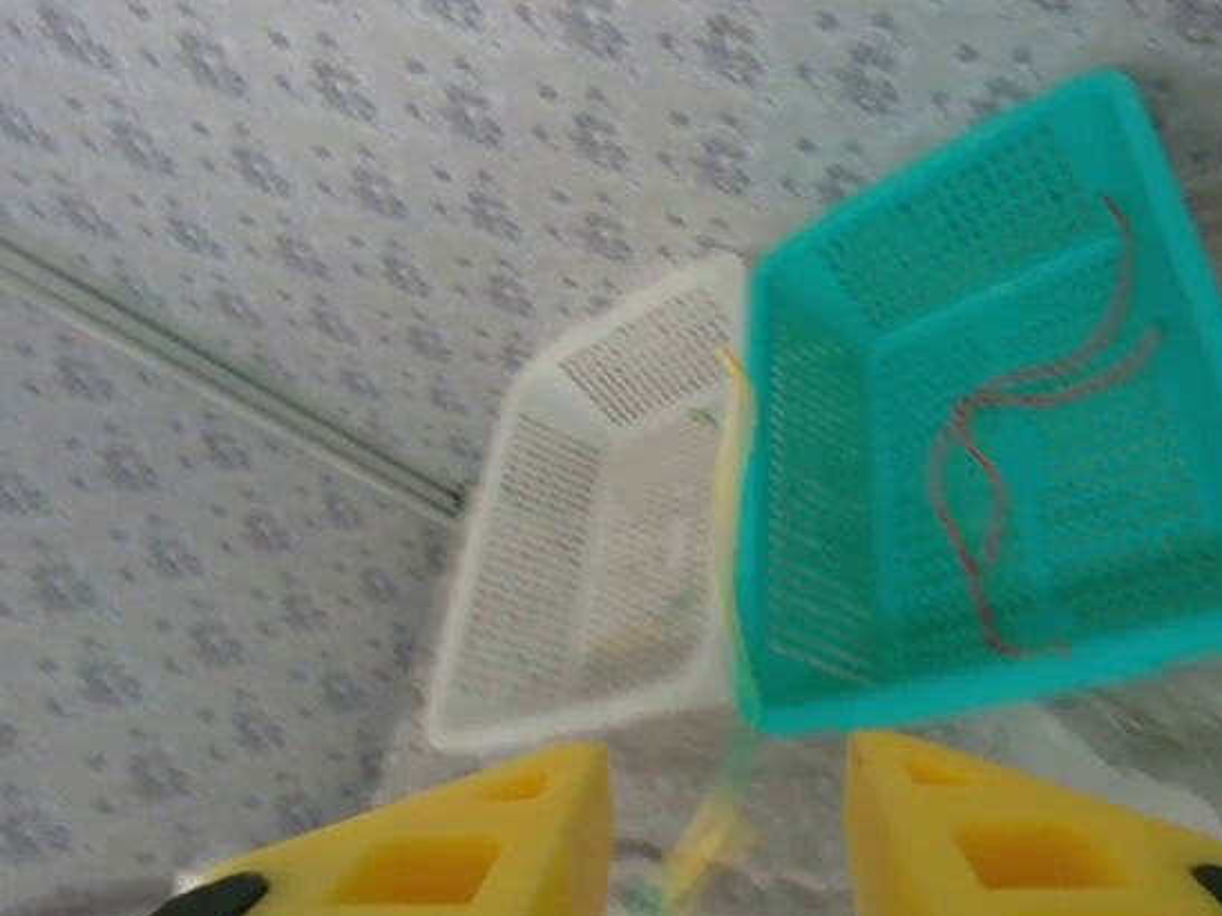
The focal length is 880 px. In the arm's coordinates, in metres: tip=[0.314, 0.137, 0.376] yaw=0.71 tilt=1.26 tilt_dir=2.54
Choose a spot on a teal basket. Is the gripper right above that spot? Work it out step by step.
Teal basket: at (1158, 546)
Where the gripper would land: below the picture
Error right in the picture ≈ 0.003 m
Error up in the picture ≈ 0.218 m
Picture right, in the arm's axes = (cos(yaw), sin(yaw)) = (cos(0.71), sin(0.71)) = (0.758, 0.652)
Picture up, in the arm's axes = (-sin(yaw), cos(yaw)) = (-0.652, 0.758)
Move = error right × picture right + error up × picture up = 0.003 × (0.758, 0.652) + 0.218 × (-0.652, 0.758) = (-0.140, 0.167) m
New position = tip + move = (0.314, 0.137) + (-0.140, 0.167) = (0.174, 0.304) m
Distance to move = √((-0.140)² + 0.167²) = 0.218 m
Lined up (within 0.02 m)? 0.218 ≥ 0.02, so no
